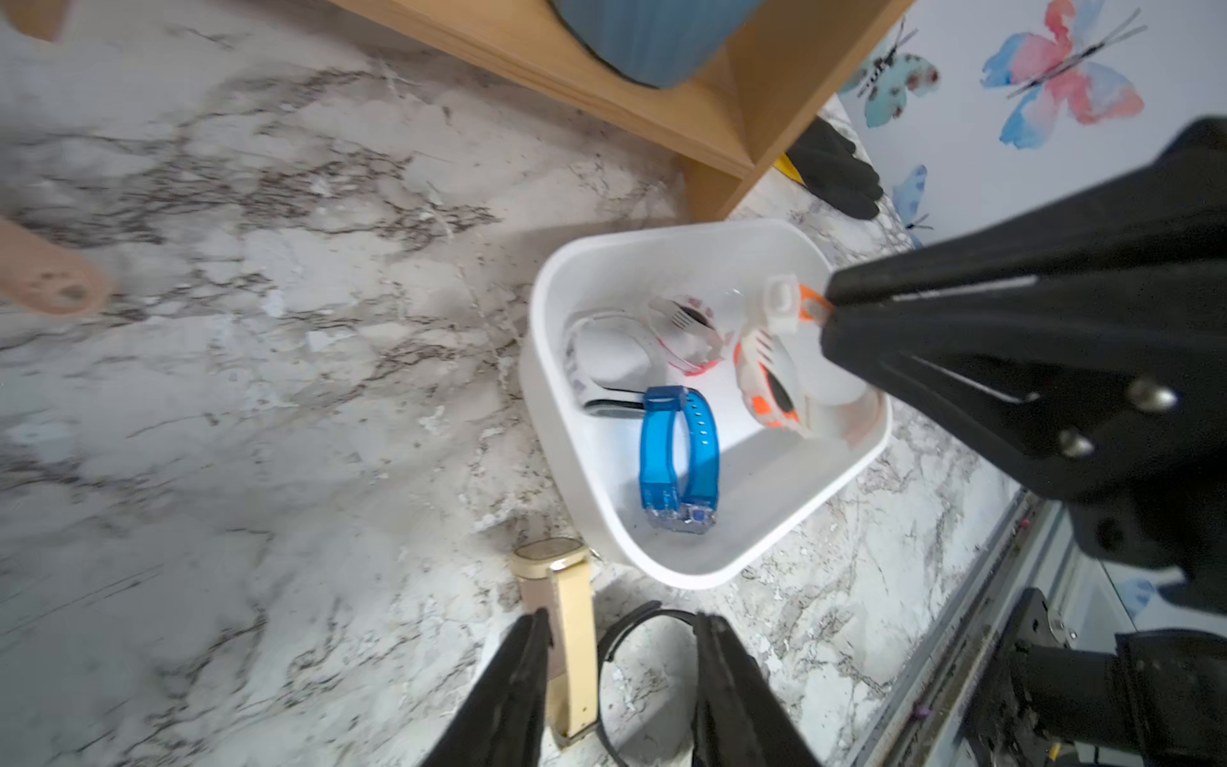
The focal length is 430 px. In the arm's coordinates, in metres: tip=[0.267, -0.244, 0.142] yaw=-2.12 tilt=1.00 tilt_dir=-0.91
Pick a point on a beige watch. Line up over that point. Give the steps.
Beige watch: at (551, 568)
Spot straight below the gripper: (484, 619)
Error right in the picture ≈ 0.015 m
Error up in the picture ≈ 0.019 m
Picture right, in the arm's axes = (cos(yaw), sin(yaw)) = (cos(-2.12), sin(-2.12)) = (-0.522, -0.853)
Picture up, in the arm's axes = (-sin(yaw), cos(yaw)) = (0.853, -0.522)
Move = error right × picture right + error up × picture up = 0.015 × (-0.522, -0.853) + 0.019 × (0.853, -0.522) = (0.008, -0.023) m
Goal = tip + move = (0.267, -0.244) + (0.008, -0.023) = (0.275, -0.267) m
Distance to move = √(0.008² + (-0.023)²) = 0.024 m
Lined up before moving (within 0.02 m)? 0.024 ≥ 0.02, so no
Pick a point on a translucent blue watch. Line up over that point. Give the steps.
Translucent blue watch: at (687, 515)
Spot straight below the gripper: (484, 619)
Error right in the picture ≈ 0.087 m
Error up in the picture ≈ 0.045 m
Picture right, in the arm's axes = (cos(yaw), sin(yaw)) = (cos(-2.12), sin(-2.12)) = (-0.522, -0.853)
Picture up, in the arm's axes = (-sin(yaw), cos(yaw)) = (0.853, -0.522)
Move = error right × picture right + error up × picture up = 0.087 × (-0.522, -0.853) + 0.045 × (0.853, -0.522) = (-0.007, -0.098) m
Goal = tip + move = (0.267, -0.244) + (-0.007, -0.098) = (0.260, -0.342) m
Distance to move = √((-0.007)² + (-0.098)²) = 0.098 m
Lined up before moving (within 0.02 m)? 0.098 ≥ 0.02, so no
